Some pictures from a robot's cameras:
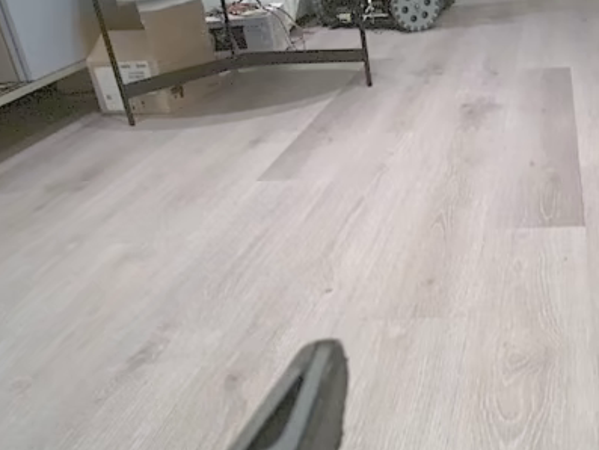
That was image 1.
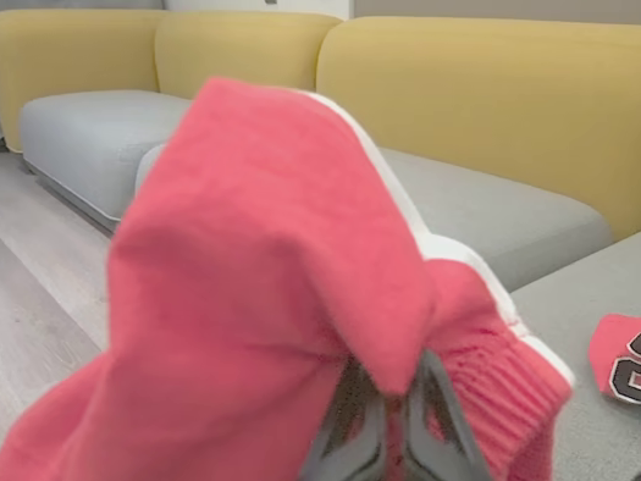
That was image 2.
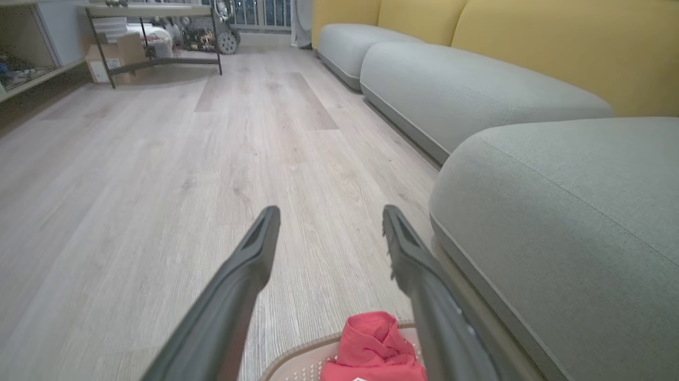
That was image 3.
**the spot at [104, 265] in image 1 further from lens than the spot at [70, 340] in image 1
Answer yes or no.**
yes

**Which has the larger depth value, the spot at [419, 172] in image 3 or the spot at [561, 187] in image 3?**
the spot at [419, 172] in image 3

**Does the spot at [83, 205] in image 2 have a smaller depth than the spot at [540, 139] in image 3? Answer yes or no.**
no

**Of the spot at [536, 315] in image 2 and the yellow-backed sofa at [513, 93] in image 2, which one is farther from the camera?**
the yellow-backed sofa at [513, 93] in image 2

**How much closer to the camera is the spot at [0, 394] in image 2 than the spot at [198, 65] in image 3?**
0.99 metres

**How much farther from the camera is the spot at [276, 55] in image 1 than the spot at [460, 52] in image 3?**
1.20 metres

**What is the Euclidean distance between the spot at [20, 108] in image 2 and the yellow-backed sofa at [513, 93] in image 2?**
~2.14 metres

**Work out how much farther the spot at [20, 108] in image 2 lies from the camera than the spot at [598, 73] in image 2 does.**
~1.51 metres

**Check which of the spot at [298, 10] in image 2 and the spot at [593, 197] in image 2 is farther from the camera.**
the spot at [298, 10] in image 2

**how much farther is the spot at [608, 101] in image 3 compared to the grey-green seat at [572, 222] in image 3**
~0.57 metres

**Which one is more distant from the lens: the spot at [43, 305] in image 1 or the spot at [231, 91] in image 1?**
the spot at [231, 91] in image 1

